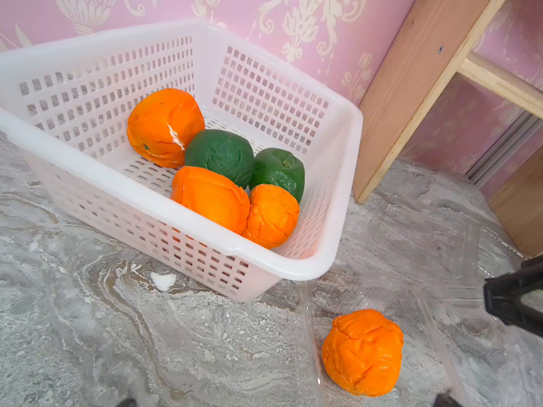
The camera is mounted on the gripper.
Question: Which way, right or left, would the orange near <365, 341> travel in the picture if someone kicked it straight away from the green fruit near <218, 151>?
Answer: right

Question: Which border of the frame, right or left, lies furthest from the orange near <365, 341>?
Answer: left

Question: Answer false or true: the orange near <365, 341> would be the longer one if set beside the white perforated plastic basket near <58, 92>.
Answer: false

